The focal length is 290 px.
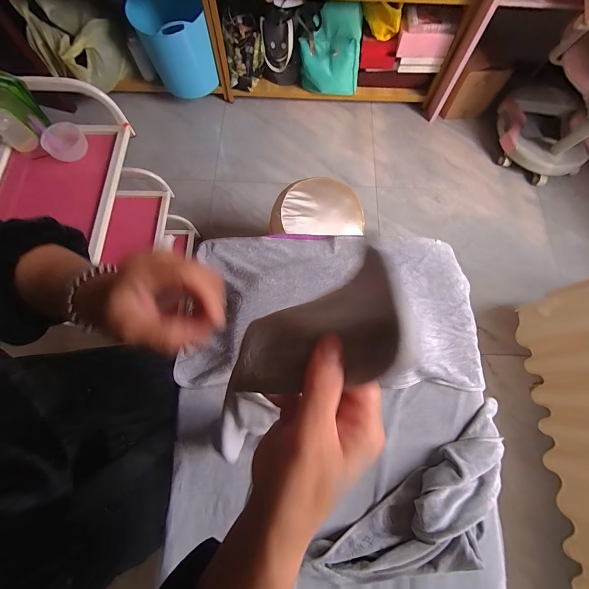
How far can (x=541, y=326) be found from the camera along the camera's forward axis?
118.4 centimetres

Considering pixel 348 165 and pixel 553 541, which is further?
pixel 348 165

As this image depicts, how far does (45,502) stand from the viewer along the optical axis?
214 millimetres

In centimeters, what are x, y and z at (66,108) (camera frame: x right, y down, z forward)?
(-125.0, -102.2, 160.6)

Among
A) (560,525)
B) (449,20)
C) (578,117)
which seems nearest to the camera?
(560,525)

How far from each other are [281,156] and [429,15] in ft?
2.946

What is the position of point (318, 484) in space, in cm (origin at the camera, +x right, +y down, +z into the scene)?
(1.2, 9.6, 14.8)

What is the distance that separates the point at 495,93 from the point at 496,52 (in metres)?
0.254

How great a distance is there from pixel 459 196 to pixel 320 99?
0.949 metres

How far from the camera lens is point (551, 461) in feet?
3.792

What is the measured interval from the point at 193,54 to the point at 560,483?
242.2 cm

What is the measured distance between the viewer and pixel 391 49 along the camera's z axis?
57.36 inches

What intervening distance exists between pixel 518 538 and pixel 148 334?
5.751 ft

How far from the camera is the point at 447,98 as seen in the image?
62.64 inches

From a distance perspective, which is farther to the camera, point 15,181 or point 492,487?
point 15,181

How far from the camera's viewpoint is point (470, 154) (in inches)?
65.19

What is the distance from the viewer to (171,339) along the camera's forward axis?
20.7 centimetres

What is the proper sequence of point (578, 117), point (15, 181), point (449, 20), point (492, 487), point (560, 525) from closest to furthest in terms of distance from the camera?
point (492, 487) → point (15, 181) → point (560, 525) → point (449, 20) → point (578, 117)

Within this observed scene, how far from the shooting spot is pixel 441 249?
785mm

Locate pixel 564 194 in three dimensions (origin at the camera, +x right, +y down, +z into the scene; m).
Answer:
(1.488, -0.553, 1.612)

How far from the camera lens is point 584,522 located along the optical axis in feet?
3.421

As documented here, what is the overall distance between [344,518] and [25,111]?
1.226m

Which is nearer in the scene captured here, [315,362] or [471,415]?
[315,362]
